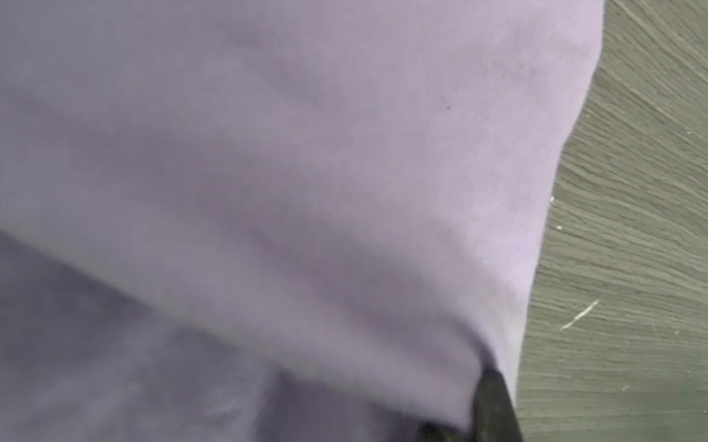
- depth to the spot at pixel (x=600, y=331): 19.1 centimeters
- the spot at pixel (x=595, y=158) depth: 16.0 centimeters
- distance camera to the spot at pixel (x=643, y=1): 14.5 centimeters
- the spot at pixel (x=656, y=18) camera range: 15.0 centimeters
